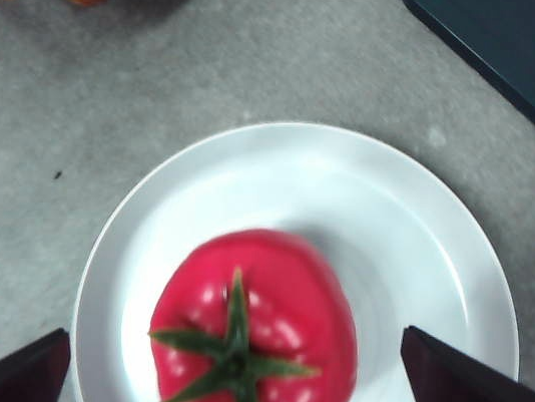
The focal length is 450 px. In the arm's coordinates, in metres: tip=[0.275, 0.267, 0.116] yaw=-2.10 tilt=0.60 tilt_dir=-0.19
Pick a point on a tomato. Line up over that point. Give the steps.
Tomato: pixel (254, 345)
Spot straight below the gripper: (249, 339)
Error right in the picture ≈ 0.001 m
Error up in the picture ≈ -0.002 m
Picture right, in the arm's axes = (cos(yaw), sin(yaw)) = (cos(-2.10), sin(-2.10)) = (-0.505, -0.863)
Picture up, in the arm's axes = (-sin(yaw), cos(yaw)) = (0.863, -0.505)
Move = error right * picture right + error up * picture up = 0.001 * (-0.505, -0.863) + (-0.002) * (0.863, -0.505) = (-0.002, 0.000) m
Goal = tip + move = (0.275, 0.267) + (-0.002, 0.000) = (0.273, 0.267) m
Distance to move = sqrt((-0.002)^2 + 0.000^2) = 0.002 m
Lined up already (within 0.02 m)? 0.002 < 0.02, so yes
